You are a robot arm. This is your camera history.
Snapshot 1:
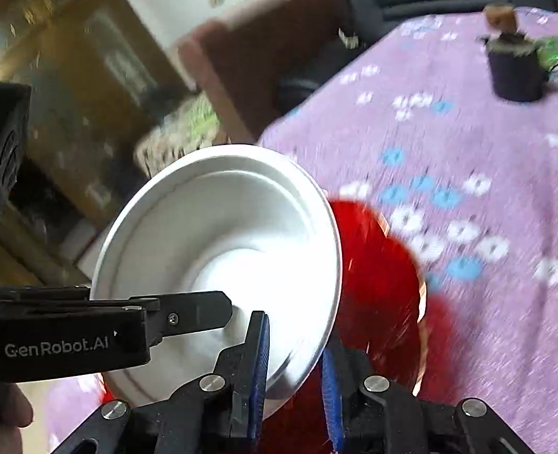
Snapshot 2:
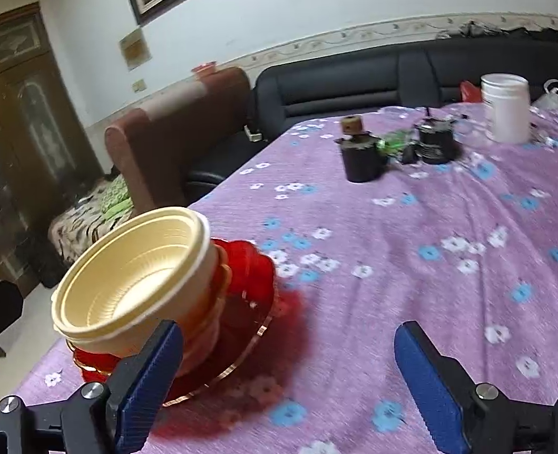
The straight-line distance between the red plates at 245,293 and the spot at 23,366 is 229.9 centimetres.
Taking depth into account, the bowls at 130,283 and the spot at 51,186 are 323.1 centimetres apart.
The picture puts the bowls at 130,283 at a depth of 28.8 centimetres.
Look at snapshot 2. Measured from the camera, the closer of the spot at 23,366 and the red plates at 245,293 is the red plates at 245,293.
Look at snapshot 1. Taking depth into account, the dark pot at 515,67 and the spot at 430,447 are 31.0 centimetres apart.
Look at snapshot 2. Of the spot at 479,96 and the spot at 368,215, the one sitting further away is the spot at 479,96.
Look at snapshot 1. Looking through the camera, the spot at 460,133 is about 24.3 centimetres away.
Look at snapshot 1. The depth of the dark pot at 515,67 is 21.2 centimetres.
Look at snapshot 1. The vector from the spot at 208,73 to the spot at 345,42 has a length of 69.9 centimetres.
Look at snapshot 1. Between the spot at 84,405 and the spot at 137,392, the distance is 16.4 centimetres.
